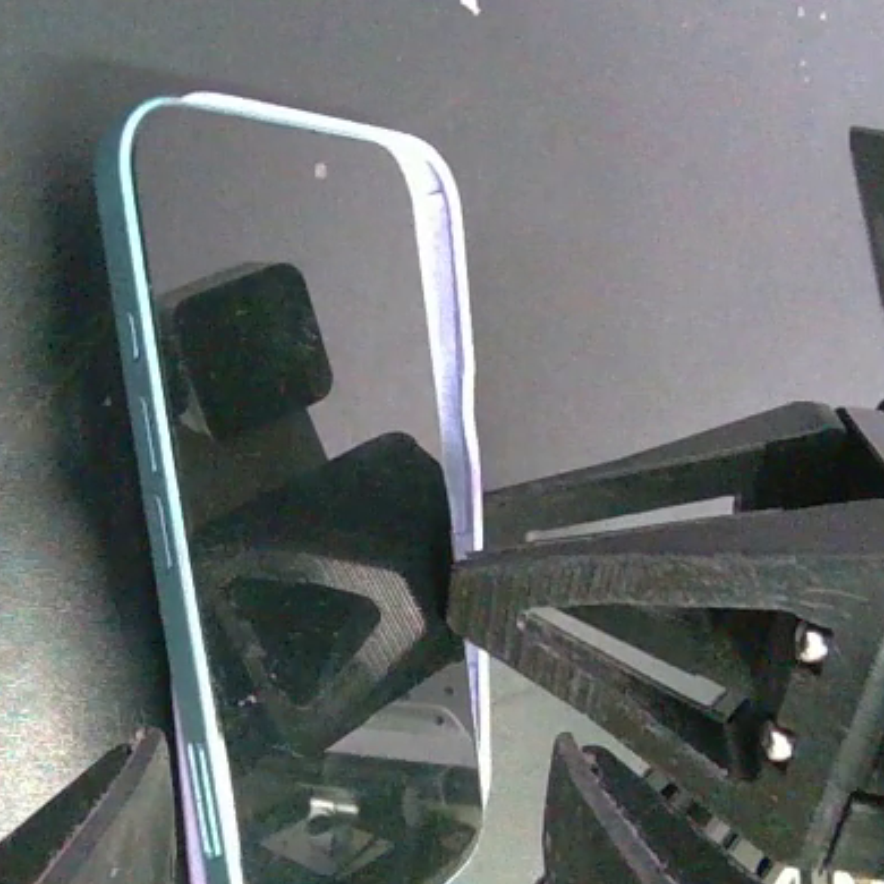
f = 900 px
Query: How far should the hand move laterally to line up with the phone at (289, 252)? Roughly is fine. Write numbers in words.
Result: thirteen millimetres to the left
Query: What's the forward offset of the phone from the fingertips along the tool axis? Roughly is fine. Write numbers in words.
Result: eighty-two millimetres
Query: For alignment with the phone, how much vertical motion in the tool frame does the gripper need? Roughly is fine. Write numbers in words.
Result: forty-one millimetres up
